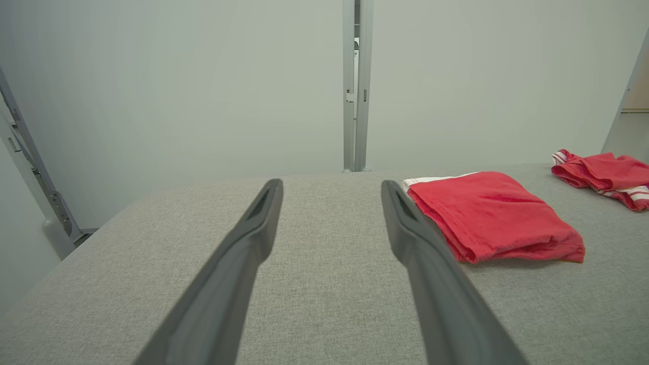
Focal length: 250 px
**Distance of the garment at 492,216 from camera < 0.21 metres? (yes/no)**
no

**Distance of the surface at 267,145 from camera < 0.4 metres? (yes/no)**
no

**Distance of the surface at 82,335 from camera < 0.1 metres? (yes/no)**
no

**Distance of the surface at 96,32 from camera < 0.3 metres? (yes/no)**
no

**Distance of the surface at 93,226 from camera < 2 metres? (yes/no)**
yes

